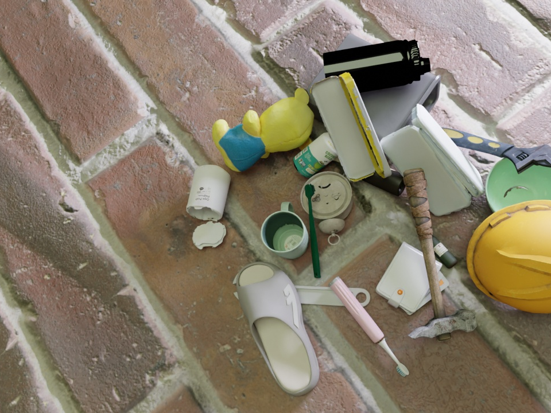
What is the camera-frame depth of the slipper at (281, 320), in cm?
97.9
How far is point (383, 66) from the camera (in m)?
0.972
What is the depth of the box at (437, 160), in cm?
101.6
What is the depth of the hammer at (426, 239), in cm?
96.7
